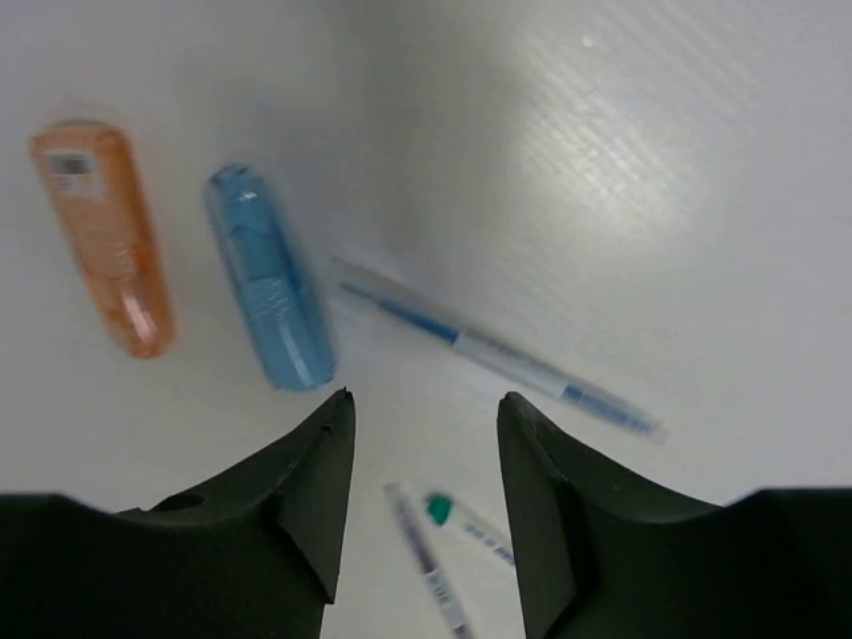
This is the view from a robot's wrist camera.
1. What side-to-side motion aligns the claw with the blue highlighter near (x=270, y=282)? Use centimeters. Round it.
Left 5 cm
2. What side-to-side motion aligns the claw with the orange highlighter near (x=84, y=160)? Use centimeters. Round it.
Left 11 cm
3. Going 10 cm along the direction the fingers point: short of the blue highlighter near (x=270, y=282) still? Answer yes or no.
No
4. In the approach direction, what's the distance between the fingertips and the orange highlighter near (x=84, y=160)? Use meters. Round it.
About 0.06 m
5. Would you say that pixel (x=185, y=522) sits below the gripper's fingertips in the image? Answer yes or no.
Yes
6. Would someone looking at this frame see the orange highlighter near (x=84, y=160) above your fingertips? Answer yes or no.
Yes
